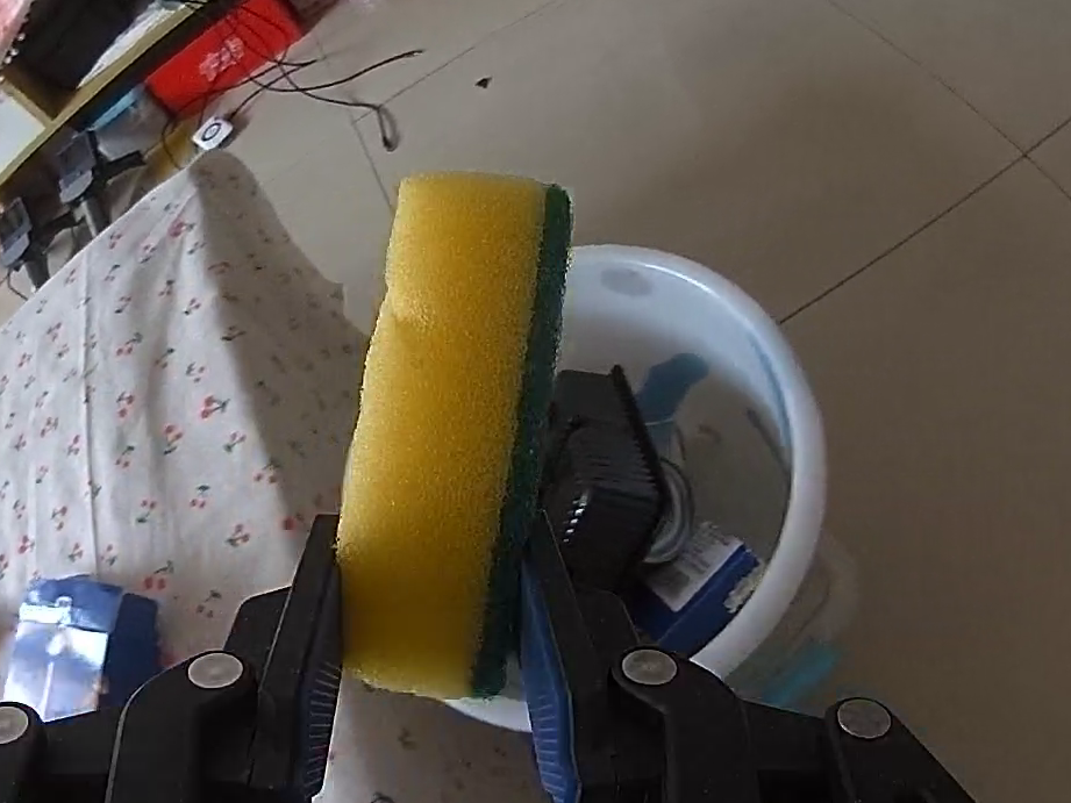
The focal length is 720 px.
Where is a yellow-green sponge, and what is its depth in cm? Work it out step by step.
Position in the image: (462, 350)
Edge pixels: (411, 691), (485, 176)
Apparent span = sqrt((485 - 411)^2 + (691 - 176)^2) = 520 px
Actual span: about 8.0 cm
Depth = focal length * actual span / apparent span = 720 * 8.0 / 520 = 11.1 cm
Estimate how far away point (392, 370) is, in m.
0.107
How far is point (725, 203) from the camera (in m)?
0.631
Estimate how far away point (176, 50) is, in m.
1.131
